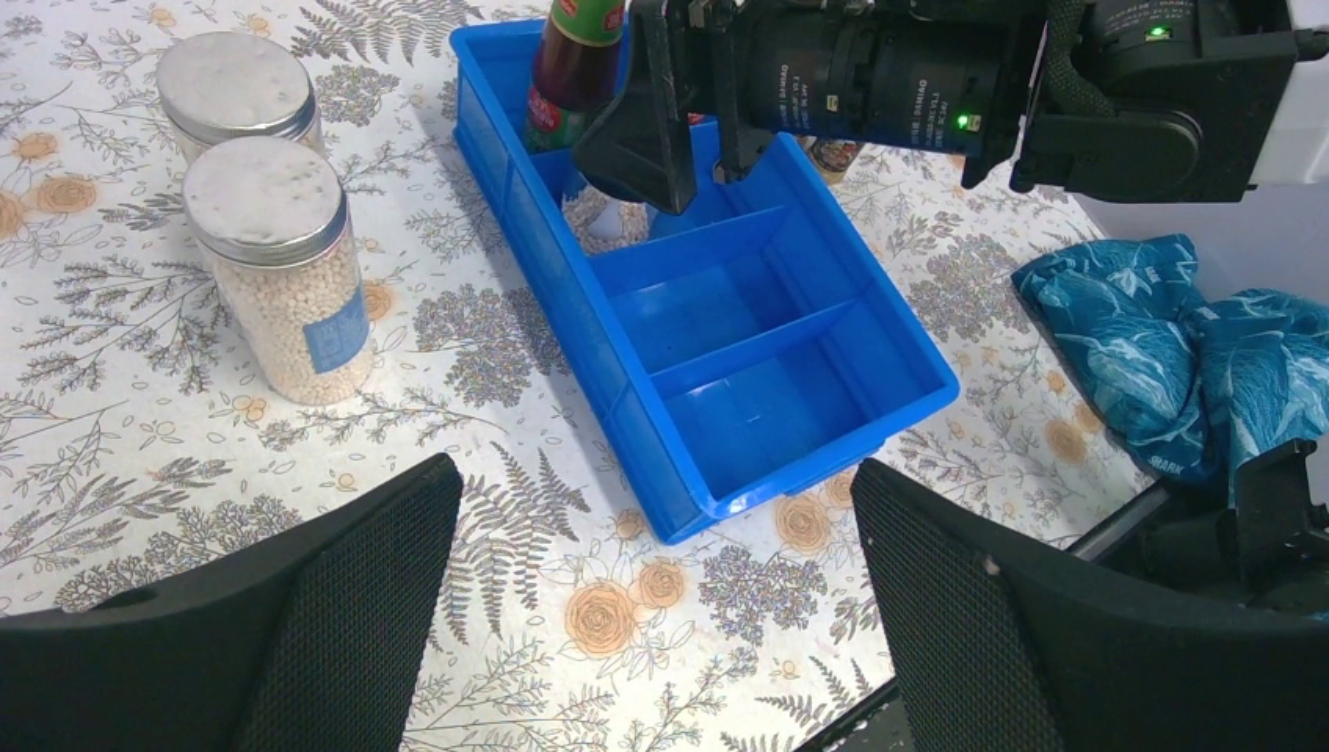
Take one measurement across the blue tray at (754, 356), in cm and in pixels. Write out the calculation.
Physical size ≈ 20.4 cm
Edge pixels: (541, 305), (811, 168)
Size in pixels = √((811 - 541)² + (305 - 168)²) = 303 px
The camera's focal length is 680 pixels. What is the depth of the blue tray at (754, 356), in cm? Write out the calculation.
Depth = focal length × physical size / size in pixels = 680 × 20.4 / 303 = 45.8 cm
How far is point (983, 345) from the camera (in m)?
0.562
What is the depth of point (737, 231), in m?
0.468
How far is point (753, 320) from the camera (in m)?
0.496
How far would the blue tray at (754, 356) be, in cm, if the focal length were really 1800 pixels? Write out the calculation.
Depth = focal length × physical size / size in pixels = 1800 × 20.4 / 303 = 121.2 cm
